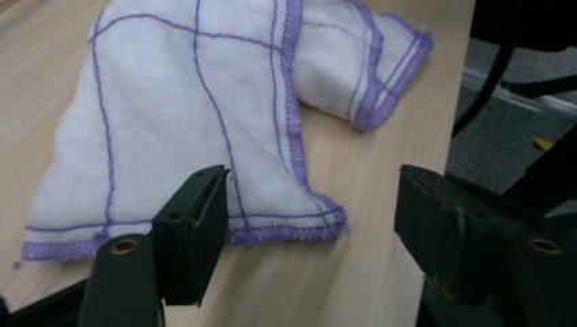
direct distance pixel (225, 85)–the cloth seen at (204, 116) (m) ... 0.017
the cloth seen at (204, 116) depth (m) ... 0.118
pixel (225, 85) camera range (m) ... 0.125
